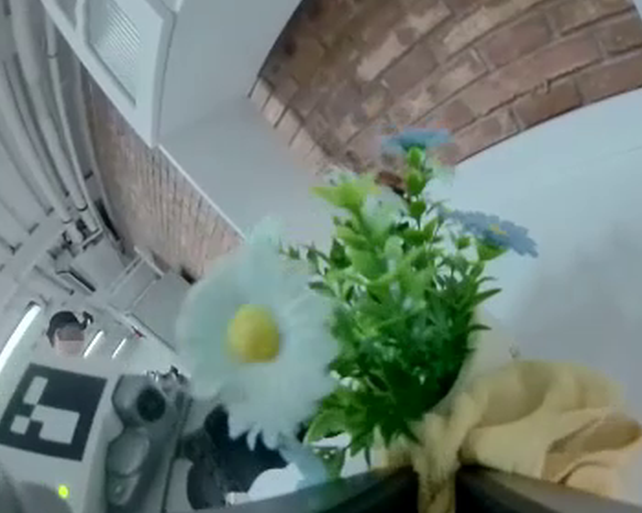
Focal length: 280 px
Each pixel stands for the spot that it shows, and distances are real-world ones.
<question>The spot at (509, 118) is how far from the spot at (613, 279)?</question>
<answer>16.1 in.</answer>
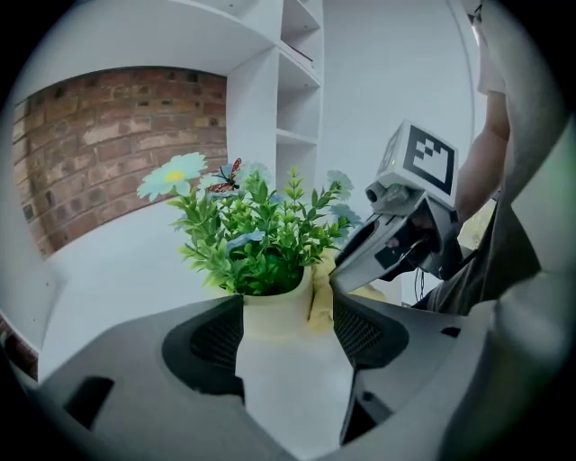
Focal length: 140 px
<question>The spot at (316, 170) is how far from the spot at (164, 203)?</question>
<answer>23.9 in.</answer>
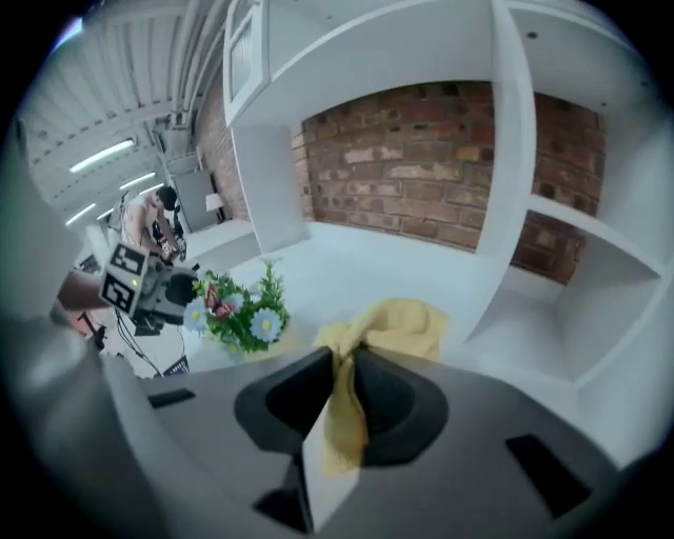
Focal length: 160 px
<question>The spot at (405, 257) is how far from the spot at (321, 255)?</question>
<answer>11.4 in.</answer>
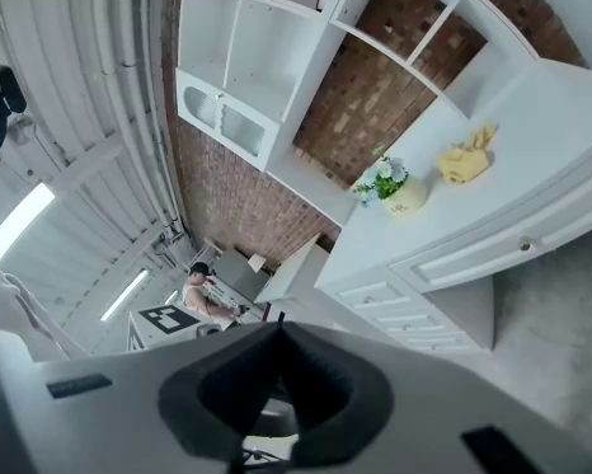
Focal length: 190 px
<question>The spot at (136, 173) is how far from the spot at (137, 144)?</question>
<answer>26.9 in.</answer>
